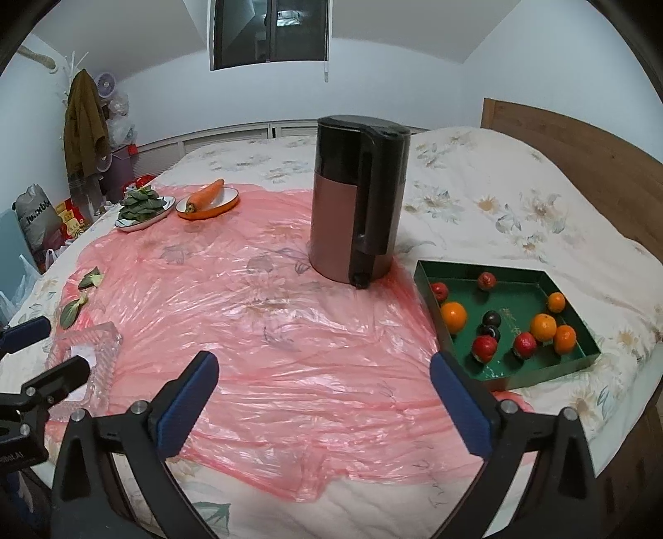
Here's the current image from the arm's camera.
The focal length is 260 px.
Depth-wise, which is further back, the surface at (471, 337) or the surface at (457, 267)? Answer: The surface at (457, 267)
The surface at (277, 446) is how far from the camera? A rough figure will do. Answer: 7 in
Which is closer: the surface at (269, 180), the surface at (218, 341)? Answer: The surface at (218, 341)
